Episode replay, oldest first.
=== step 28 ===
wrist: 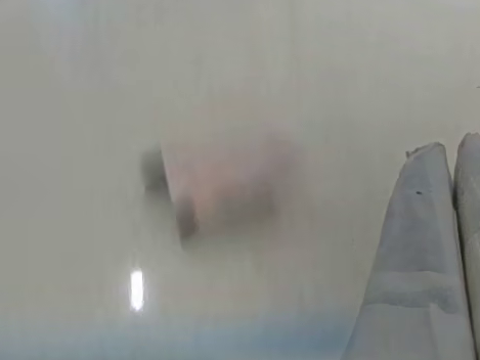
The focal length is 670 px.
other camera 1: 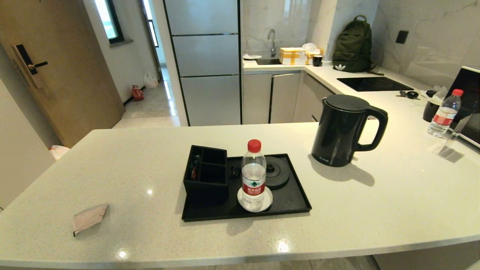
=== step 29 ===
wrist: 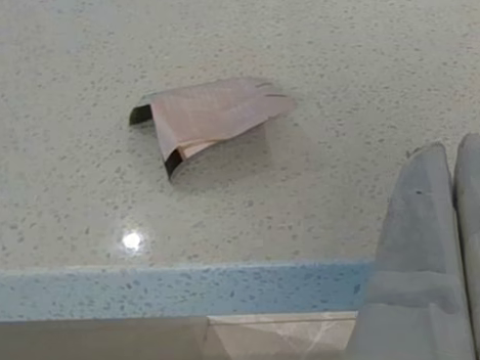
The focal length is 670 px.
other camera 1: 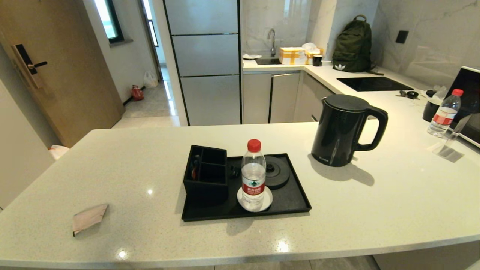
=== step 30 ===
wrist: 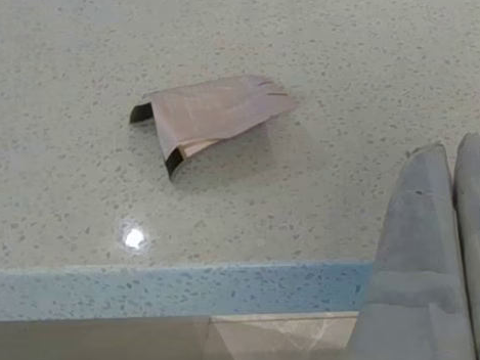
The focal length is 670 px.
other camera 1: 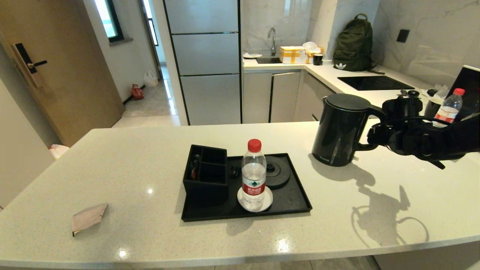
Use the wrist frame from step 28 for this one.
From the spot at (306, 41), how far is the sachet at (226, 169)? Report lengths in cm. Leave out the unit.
17.5
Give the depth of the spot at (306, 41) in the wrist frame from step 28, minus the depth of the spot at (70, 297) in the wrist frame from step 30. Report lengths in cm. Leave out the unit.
20.7
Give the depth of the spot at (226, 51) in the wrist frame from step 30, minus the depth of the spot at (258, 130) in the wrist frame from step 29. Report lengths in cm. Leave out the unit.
6.6
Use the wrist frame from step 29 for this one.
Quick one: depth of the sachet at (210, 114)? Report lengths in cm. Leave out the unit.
39.7
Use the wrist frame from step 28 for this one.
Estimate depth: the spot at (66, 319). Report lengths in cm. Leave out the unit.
35.0
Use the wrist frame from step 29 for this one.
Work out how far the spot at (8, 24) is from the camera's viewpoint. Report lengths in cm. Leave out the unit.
52.8
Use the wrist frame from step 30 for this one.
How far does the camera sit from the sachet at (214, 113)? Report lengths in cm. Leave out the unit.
39.8
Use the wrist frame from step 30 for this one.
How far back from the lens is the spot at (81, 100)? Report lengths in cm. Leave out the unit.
44.0
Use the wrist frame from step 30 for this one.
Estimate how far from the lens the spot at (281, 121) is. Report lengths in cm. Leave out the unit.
39.3
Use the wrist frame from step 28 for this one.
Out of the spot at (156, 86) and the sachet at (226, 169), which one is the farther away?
spot at (156, 86)
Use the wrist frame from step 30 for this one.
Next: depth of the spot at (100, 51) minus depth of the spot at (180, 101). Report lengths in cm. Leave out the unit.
7.5
